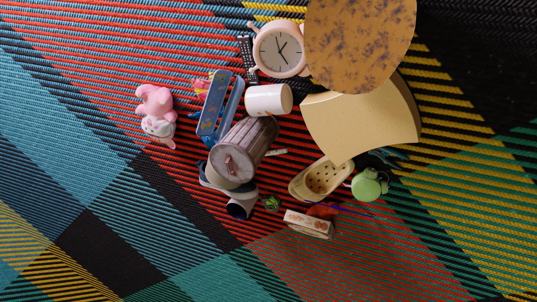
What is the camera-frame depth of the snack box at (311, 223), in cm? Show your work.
Opposite edges: (283, 218), (334, 232)
True size parallel to the image plane ≈ 16.8 cm
Apparent size = √((334 - 283)² + (232 - 218)²) = 53 px
Focal length ≈ 380 px
Distance = focal length · true size / apparent size = 380 · 16.8 / 53 = 120.5 cm
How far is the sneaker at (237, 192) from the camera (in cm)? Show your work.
Opposite edges: (195, 164), (258, 192)
True size parallel to the image plane ≈ 22.8 cm
Apparent size = √((258 - 195)² + (192 - 164)²) = 69 px
Distance = focal length · true size / apparent size = 380 · 22.8 / 69 = 125.6 cm
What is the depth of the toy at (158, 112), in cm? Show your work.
Opposite edges: (158, 86), (158, 142)
True size parallel to the image plane ≈ 17.9 cm
Apparent size = 142 - 86 = 56 px
Distance = focal length · true size / apparent size = 380 · 17.9 / 56 = 121.5 cm
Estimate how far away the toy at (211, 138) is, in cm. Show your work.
Opposite edges: (223, 104), (208, 148)
True size parallel to the image plane ≈ 14.3 cm
Apparent size = √((223 - 208)² + (148 - 104)²) = 46 px
Distance = focal length · true size / apparent size = 380 · 14.3 / 46 = 118.1 cm
